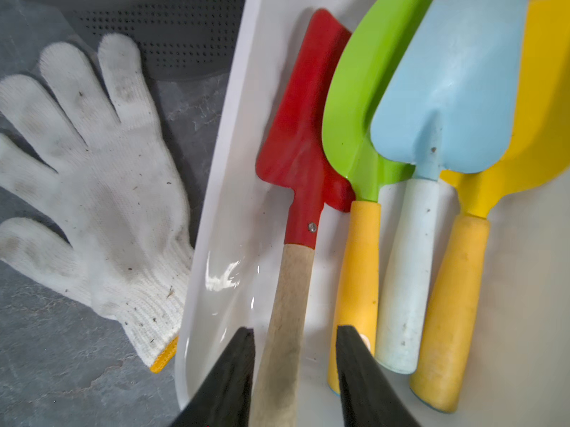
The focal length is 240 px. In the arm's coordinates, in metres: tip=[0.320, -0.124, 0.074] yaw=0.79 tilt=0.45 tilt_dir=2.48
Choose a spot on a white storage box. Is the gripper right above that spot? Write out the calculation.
White storage box: pixel (553, 322)
Going straight down, the gripper lands at: (294, 320)
Gap right in the image ≈ 0.108 m
Gap up in the image ≈ 0.005 m
Image right, in the arm's axes = (cos(yaw), sin(yaw)) = (cos(0.79), sin(0.79)) = (0.704, 0.710)
Image up, in the arm's axes = (-sin(yaw), cos(yaw)) = (-0.710, 0.704)
Move = gap right · image right + gap up · image up = 0.108 · (0.704, 0.710) + 0.005 · (-0.710, 0.704) = (0.072, 0.080) m
New position = tip + move = (0.320, -0.124) + (0.072, 0.080) = (0.392, -0.044) m
Length of the move = √(0.072² + 0.080²) = 0.108 m
Lined up (within 0.02 m)? 0.108 ≥ 0.02, so no
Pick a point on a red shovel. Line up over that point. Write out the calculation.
Red shovel: pixel (292, 165)
Going straight down, the gripper lands at: (294, 320)
Gap right in the image ≈ -0.002 m
Gap up in the image ≈ 0.071 m
Image right, in the arm's axes = (cos(yaw), sin(yaw)) = (cos(0.79), sin(0.79)) = (0.704, 0.710)
Image up, in the arm's axes = (-sin(yaw), cos(yaw)) = (-0.710, 0.704)
Move = gap right · image right + gap up · image up = -0.002 · (0.704, 0.710) + 0.071 · (-0.710, 0.704) = (-0.052, 0.049) m
New position = tip + move = (0.320, -0.124) + (-0.052, 0.049) = (0.268, -0.075) m
Length of the move = √((-0.052)² + 0.049²) = 0.071 m
Lined up already (within 0.02 m)? 0.071 ≥ 0.02, so no
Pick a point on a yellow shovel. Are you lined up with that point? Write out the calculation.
Yellow shovel: pixel (560, 49)
Going straight down, the gripper lands at: (294, 320)
Gap right in the image ≈ 0.120 m
Gap up in the image ≈ 0.116 m
Image right, in the arm's axes = (cos(yaw), sin(yaw)) = (cos(0.79), sin(0.79)) = (0.704, 0.710)
Image up, in the arm's axes = (-sin(yaw), cos(yaw)) = (-0.710, 0.704)
Move = gap right · image right + gap up · image up = 0.120 · (0.704, 0.710) + 0.116 · (-0.710, 0.704) = (0.002, 0.167) m
New position = tip + move = (0.320, -0.124) + (0.002, 0.167) = (0.322, 0.043) m
Length of the move = √(0.002² + 0.167²) = 0.167 m
Lined up (within 0.02 m)? 0.167 ≥ 0.02, so no
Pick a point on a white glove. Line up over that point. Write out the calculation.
White glove: pixel (111, 194)
Going straight down, the gripper lands at: (294, 320)
Gap right in the image ≈ -0.123 m
Gap up in the image ≈ 0.057 m
Image right, in the arm's axes = (cos(yaw), sin(yaw)) = (cos(0.79), sin(0.79)) = (0.704, 0.710)
Image up, in the arm's axes = (-sin(yaw), cos(yaw)) = (-0.710, 0.704)
Move = gap right · image right + gap up · image up = -0.123 · (0.704, 0.710) + 0.057 · (-0.710, 0.704) = (-0.127, -0.047) m
New position = tip + move = (0.320, -0.124) + (-0.127, -0.047) = (0.193, -0.171) m
Length of the move = √((-0.127)² + (-0.047)²) = 0.135 m
Lined up already (within 0.02 m)? 0.135 ≥ 0.02, so no
